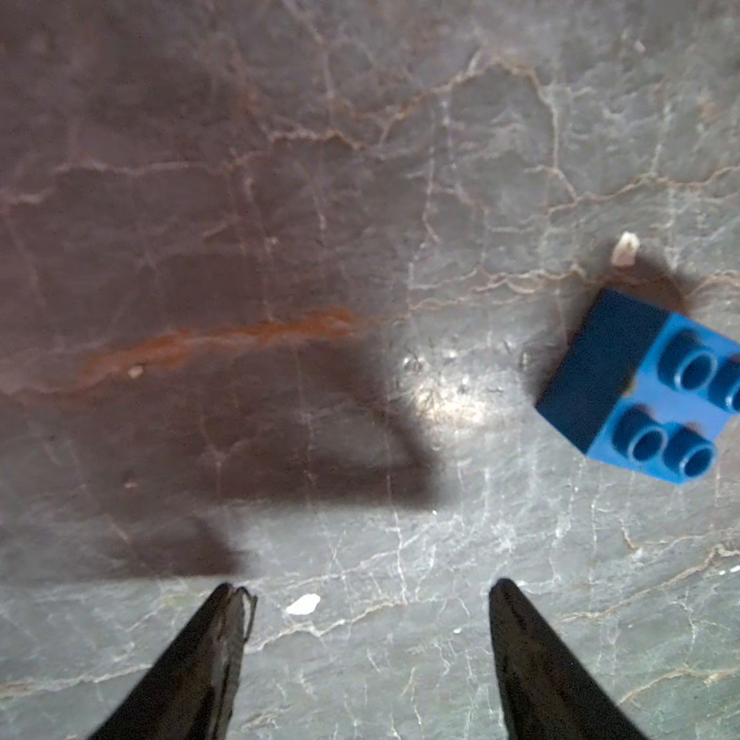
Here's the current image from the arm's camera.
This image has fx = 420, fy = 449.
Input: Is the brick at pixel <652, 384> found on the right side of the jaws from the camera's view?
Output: Yes
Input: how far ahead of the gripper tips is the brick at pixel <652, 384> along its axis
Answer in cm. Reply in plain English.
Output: The brick at pixel <652, 384> is 1.1 cm ahead.
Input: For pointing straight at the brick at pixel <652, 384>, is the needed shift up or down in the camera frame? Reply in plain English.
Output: The gripper should go up.
